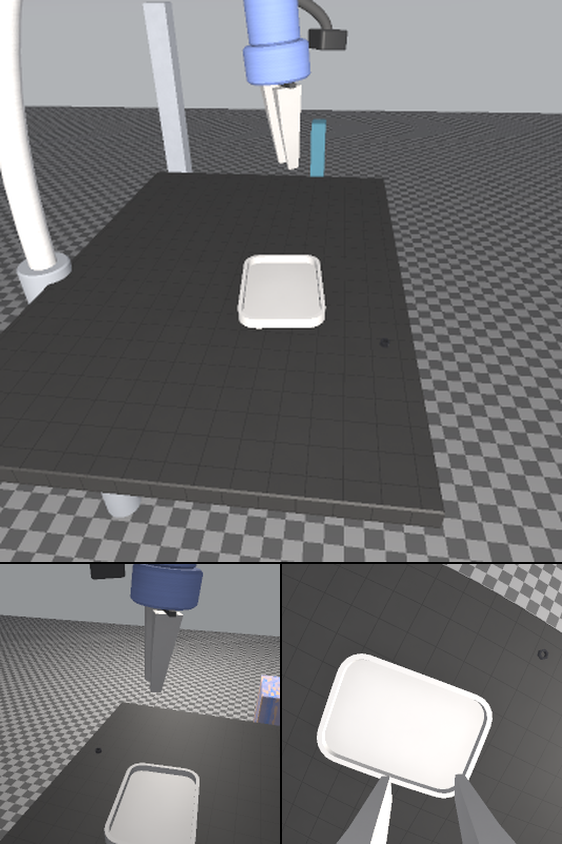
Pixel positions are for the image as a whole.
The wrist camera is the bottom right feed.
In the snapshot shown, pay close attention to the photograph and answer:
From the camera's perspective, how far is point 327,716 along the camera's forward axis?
34.8cm

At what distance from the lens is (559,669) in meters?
0.379

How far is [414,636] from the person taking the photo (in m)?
0.362

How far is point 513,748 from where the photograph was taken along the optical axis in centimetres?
38.6

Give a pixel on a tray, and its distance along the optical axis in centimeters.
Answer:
(402, 725), 37.0 centimeters

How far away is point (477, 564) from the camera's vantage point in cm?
106.8

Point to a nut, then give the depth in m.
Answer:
(545, 654), 0.372 m

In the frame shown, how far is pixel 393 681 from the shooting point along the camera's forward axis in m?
0.363

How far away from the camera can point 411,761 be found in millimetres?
375

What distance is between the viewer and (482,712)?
375mm
